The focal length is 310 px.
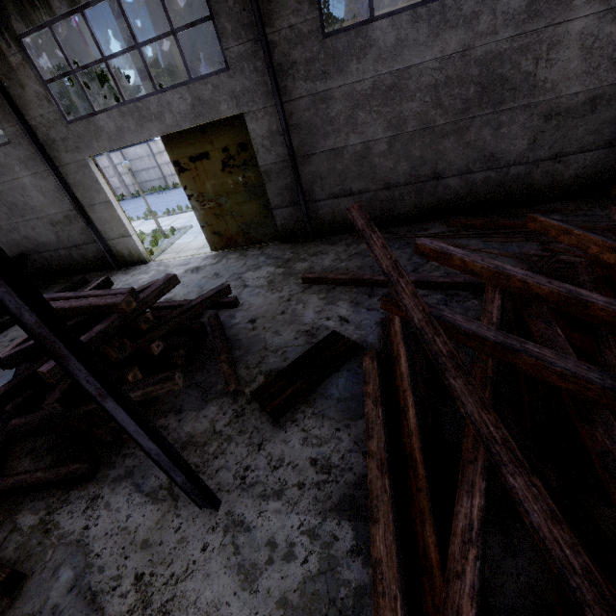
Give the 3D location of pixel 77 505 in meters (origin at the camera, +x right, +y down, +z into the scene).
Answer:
(-3.27, 2.80, 4.36)

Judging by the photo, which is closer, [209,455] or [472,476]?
[472,476]

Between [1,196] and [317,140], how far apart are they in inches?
469

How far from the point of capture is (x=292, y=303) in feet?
24.0

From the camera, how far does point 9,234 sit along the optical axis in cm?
1237

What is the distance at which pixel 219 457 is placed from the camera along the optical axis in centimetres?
445

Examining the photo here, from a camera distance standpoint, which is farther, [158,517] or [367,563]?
[158,517]

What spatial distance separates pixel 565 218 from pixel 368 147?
5.19 metres

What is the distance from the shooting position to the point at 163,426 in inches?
204

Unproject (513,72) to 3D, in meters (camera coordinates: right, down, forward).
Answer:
(4.60, -5.27, 6.89)

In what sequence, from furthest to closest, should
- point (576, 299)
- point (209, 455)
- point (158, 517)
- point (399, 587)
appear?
point (209, 455) → point (158, 517) → point (576, 299) → point (399, 587)

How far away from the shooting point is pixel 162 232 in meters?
14.5

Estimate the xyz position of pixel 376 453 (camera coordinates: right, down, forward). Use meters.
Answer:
(0.75, 1.59, 3.36)

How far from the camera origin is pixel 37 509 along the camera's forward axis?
4.46 metres

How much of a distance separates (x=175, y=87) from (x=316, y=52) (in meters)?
3.88

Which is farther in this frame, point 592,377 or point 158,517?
point 158,517

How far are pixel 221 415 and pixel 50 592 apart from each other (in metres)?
2.65

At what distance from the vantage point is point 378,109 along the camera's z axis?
7738mm

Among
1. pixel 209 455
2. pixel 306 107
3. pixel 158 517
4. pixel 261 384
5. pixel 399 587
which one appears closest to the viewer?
pixel 399 587

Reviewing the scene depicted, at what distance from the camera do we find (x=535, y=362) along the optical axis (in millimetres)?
3051

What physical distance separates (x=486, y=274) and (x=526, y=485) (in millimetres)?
2930

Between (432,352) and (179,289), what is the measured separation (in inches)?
322

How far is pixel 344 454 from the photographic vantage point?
4.06 m
